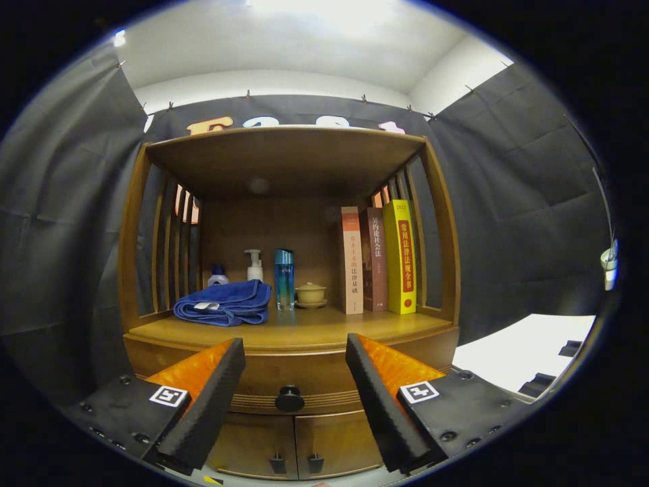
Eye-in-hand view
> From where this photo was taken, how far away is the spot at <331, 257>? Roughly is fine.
Maybe 0.69m.
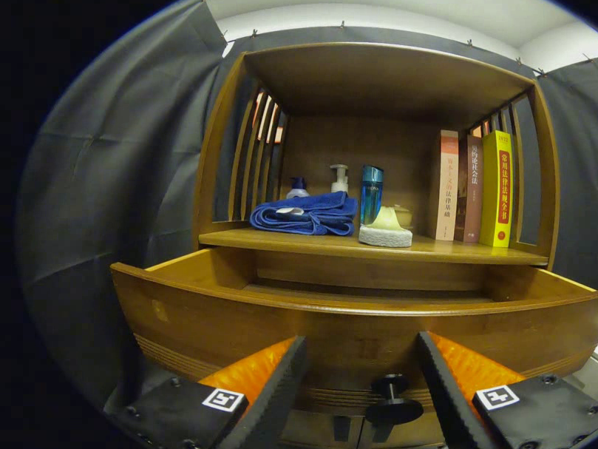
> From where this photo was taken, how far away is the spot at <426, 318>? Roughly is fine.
Maybe 0.13m.
